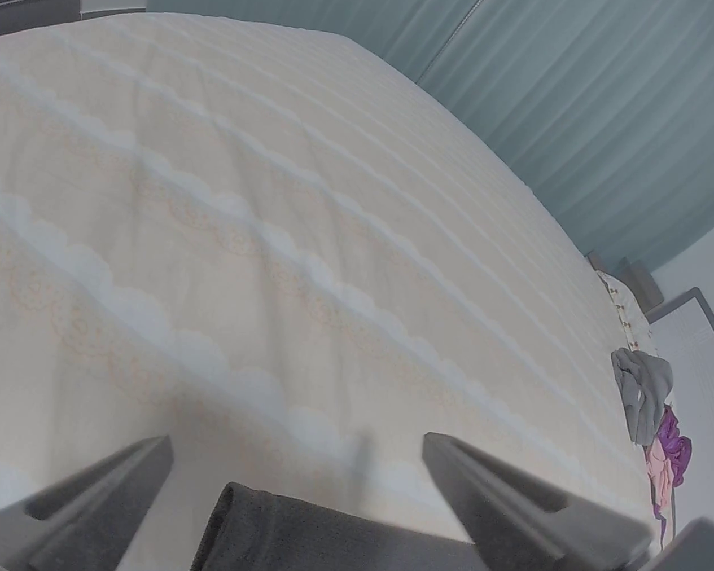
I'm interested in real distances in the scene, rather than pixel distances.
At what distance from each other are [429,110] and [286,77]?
519mm

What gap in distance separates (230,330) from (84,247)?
0.239 ft

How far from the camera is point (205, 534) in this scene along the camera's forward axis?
6.8cm

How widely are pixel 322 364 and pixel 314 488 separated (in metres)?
0.053

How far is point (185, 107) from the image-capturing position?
17.4 cm

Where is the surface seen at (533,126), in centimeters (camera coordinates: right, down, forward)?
(84.7, -73.3, 120.4)

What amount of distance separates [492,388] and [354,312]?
0.417 ft

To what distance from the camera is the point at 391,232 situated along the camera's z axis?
0.226 metres

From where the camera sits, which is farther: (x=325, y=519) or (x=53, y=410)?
(x=325, y=519)

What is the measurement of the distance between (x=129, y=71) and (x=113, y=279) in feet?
0.685

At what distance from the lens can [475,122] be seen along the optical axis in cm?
127.1

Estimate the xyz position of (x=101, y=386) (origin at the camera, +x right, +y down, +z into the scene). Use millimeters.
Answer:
(-84, 34, 71)

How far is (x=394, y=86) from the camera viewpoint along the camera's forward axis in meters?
0.670

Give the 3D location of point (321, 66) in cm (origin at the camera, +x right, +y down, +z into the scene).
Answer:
(-4.5, -37.0, 42.8)

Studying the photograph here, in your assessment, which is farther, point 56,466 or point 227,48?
point 227,48

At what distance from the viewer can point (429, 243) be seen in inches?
10.01

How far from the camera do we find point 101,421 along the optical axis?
0.066 metres

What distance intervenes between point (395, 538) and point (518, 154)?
1.615 metres

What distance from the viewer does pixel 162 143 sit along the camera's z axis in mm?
143

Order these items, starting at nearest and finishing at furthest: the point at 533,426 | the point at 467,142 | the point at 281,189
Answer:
the point at 281,189
the point at 533,426
the point at 467,142

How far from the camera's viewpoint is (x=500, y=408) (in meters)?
0.199

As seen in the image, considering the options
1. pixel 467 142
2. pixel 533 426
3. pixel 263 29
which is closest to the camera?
pixel 533 426

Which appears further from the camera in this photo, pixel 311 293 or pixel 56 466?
pixel 311 293
